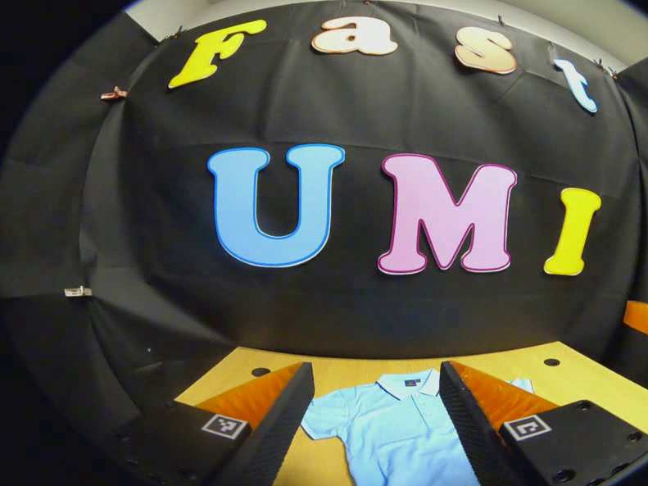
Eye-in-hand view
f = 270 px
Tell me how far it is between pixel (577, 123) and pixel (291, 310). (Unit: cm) 107.3 cm
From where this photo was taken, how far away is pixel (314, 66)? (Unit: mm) 568 mm
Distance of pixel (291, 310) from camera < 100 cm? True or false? true
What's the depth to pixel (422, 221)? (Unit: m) 0.566 m
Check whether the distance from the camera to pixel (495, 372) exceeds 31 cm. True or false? true
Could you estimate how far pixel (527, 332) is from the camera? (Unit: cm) 58.4 cm
